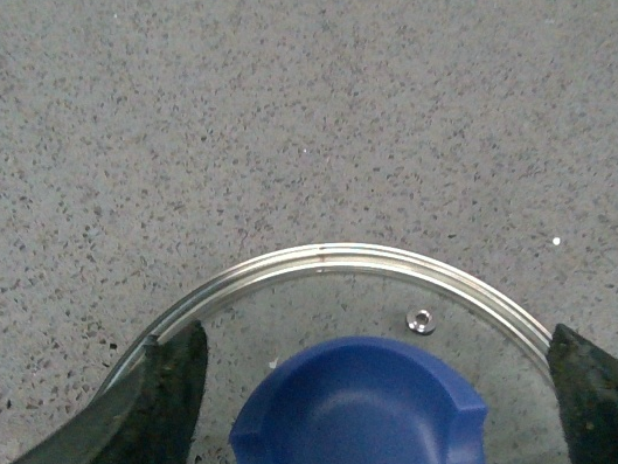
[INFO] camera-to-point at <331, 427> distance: 95 millimeters
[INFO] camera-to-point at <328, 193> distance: 195 millimeters
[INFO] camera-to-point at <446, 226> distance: 186 millimeters
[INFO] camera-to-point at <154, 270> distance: 172 millimeters
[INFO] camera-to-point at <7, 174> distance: 199 millimeters
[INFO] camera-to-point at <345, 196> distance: 194 millimeters
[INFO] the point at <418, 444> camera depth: 92 millimeters
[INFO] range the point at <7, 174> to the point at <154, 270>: 83 millimeters
